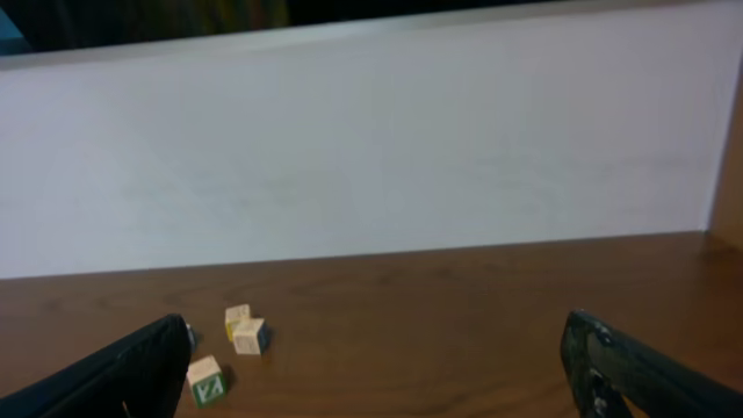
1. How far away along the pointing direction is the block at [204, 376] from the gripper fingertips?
20.0 cm
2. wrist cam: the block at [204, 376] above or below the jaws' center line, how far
down: 24.2 cm
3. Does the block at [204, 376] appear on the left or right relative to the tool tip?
left
